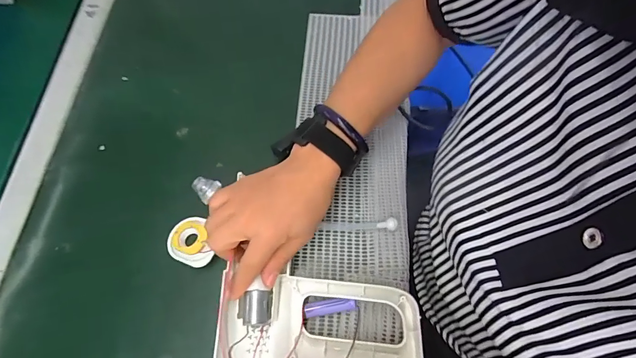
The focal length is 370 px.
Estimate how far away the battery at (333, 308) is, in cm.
36.0
